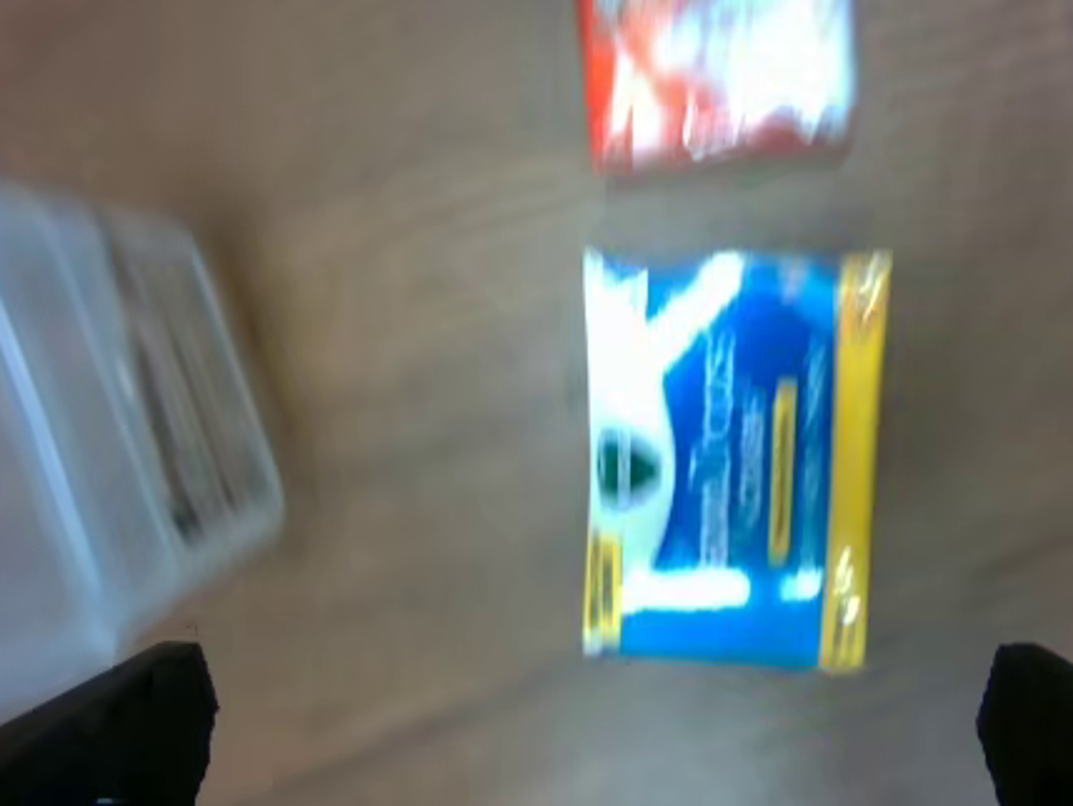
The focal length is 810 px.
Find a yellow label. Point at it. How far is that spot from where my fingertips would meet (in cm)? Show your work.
Where the fingertips would meet: at (583, 690), depth ≈ 9.5 cm
Yellow label: at (861, 296), depth ≈ 21.2 cm
Forward = object depth - fingertip depth = 21.2 - 9.5 = 11.7 cm
Right of the fingertips ≈ 7.2 cm
Down from the fingertips ≈ -6.0 cm
Straight-line distance = sqrt(forward^2 + right^2 + down^2) = sqrt(11.7^2 + 7.2^2 + (-6.0)^2) = 15.0 cm
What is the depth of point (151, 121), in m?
0.27
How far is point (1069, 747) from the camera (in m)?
0.08
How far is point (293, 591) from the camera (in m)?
0.29
